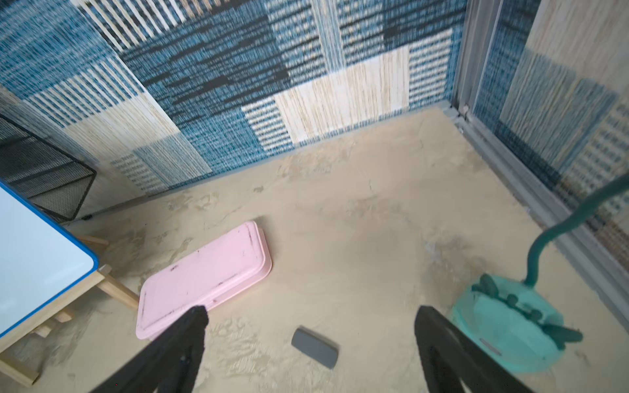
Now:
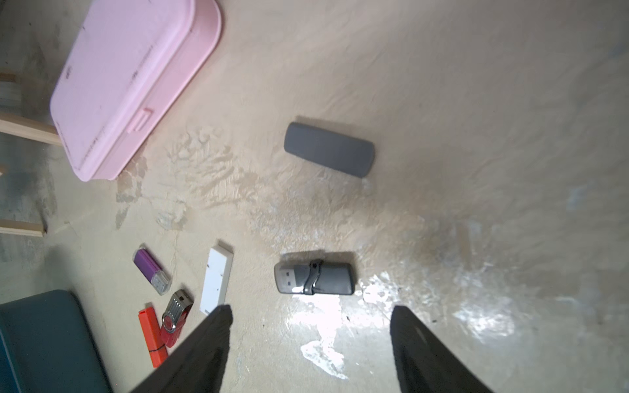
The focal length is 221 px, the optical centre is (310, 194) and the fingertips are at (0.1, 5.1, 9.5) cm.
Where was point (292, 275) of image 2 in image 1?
out of view
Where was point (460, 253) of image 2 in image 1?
out of view
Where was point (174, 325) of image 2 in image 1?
out of view
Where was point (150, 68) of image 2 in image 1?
[230, 282]
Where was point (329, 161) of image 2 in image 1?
[314, 355]
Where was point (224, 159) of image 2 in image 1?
[251, 342]
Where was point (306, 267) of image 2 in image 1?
out of view
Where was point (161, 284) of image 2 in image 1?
out of view
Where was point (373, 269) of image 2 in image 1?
out of view
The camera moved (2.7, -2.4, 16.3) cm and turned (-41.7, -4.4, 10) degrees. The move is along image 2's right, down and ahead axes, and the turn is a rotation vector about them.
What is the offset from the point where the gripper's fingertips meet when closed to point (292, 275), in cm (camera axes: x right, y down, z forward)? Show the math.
Same point in image 1: out of view, so can't triangulate
Depth by eye ≈ 14.7 cm
Right of the camera ≈ -1.2 cm
Down from the camera ≈ 5.0 cm
Offset = (right, down, depth) - fingertips = (-1.2, 5.0, 14.7) - (0.1, 5.1, 9.5) = (-1.3, -0.1, 5.2) cm
Is that point where the fingertips would close? no
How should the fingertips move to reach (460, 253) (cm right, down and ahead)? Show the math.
Same point in image 1: out of view, so can't triangulate
Depth by eye ≈ 11.2 cm
Right of the camera ≈ 7.6 cm
Down from the camera ≈ 2.8 cm
Offset = (right, down, depth) - fingertips = (7.6, 2.8, 11.2) - (0.1, 5.1, 9.5) = (7.5, -2.3, 1.7) cm
Is that point where the fingertips would close? no
